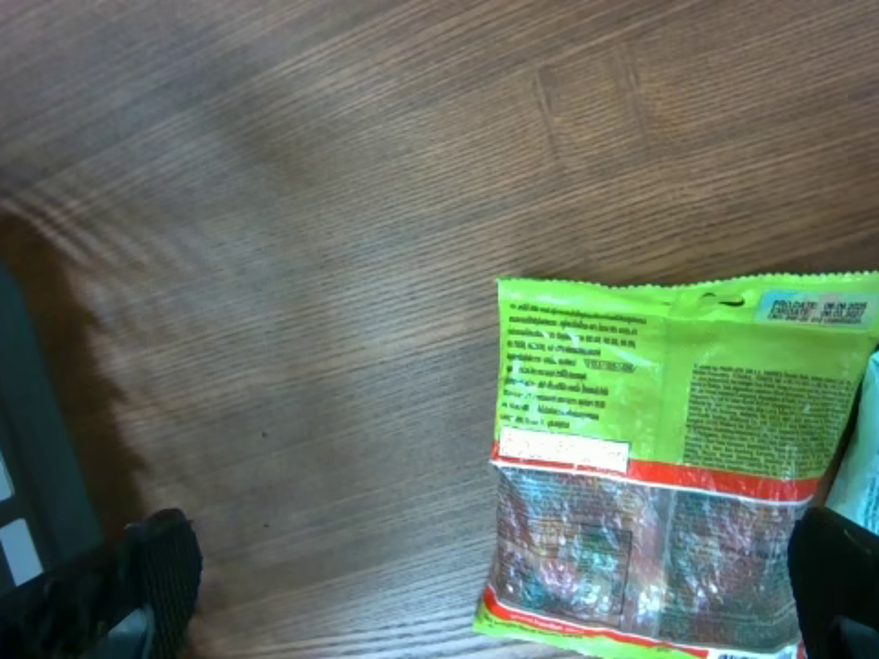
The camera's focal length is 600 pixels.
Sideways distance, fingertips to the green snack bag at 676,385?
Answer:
That's 6.6 centimetres to the right.
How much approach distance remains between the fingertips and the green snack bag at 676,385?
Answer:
That'd be 11.9 centimetres.
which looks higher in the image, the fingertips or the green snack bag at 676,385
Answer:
The green snack bag at 676,385 is higher in the image.
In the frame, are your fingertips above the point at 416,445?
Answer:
No.
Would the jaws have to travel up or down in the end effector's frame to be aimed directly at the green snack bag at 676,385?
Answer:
Shift down.
